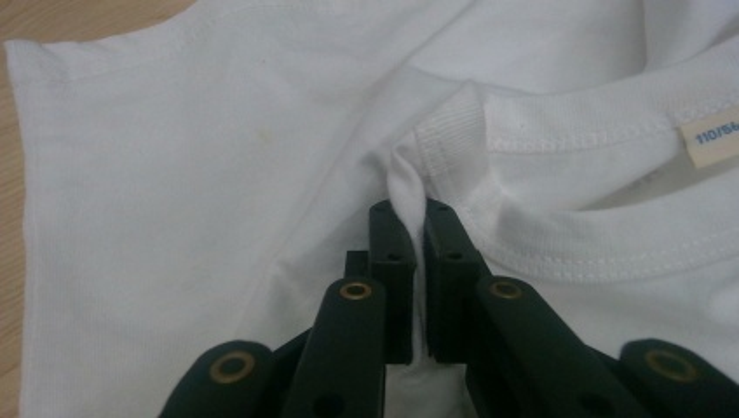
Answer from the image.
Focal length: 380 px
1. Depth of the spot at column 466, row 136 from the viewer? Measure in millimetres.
Approximately 108 mm
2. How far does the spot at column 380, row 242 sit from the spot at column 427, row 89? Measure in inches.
Approximately 2.7 in
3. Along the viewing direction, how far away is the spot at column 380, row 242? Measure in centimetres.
Approximately 8.2 cm
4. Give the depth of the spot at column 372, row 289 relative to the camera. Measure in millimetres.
Approximately 71 mm
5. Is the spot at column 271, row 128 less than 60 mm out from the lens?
Nope
